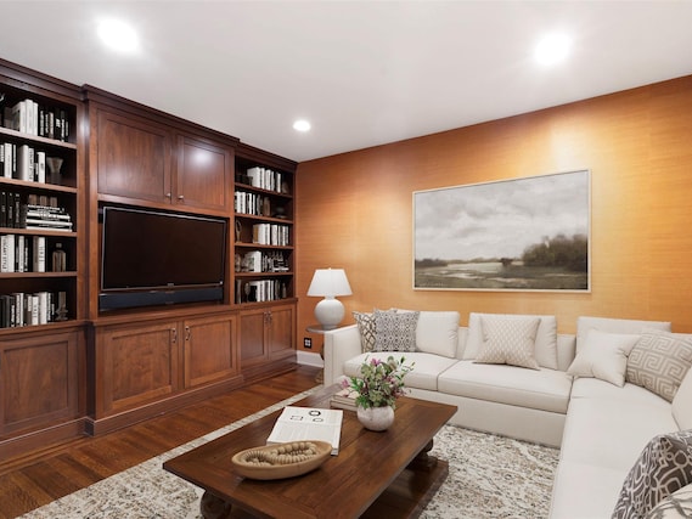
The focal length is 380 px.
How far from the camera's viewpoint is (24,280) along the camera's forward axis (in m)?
2.86

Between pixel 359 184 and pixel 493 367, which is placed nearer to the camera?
pixel 493 367

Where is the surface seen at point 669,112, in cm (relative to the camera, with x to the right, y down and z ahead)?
(245, -111, 277)

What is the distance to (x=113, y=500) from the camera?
80.7 inches

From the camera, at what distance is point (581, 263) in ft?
10.1

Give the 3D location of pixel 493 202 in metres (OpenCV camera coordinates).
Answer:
(1.40, -0.54, 3.53)

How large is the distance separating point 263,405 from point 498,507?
218 centimetres

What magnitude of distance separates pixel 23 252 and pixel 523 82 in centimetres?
378

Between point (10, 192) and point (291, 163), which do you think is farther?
point (291, 163)

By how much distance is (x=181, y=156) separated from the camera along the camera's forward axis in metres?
3.55

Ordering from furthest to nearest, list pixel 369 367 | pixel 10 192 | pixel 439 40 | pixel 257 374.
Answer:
pixel 257 374 > pixel 10 192 > pixel 439 40 > pixel 369 367

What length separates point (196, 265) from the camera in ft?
12.1

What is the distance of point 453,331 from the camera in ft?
11.1

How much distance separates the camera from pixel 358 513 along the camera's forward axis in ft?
4.13

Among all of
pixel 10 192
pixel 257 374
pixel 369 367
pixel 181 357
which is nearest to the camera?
pixel 369 367

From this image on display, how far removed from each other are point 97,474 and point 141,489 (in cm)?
39

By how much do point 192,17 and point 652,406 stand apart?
329 centimetres

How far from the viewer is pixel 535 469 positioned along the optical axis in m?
2.19

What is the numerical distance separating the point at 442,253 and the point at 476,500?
2.32 m

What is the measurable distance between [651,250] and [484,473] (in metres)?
2.13

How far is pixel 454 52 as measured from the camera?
95.8 inches

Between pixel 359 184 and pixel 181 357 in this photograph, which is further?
pixel 359 184

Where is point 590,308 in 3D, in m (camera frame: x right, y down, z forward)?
(2.04, 0.40, 3.07)
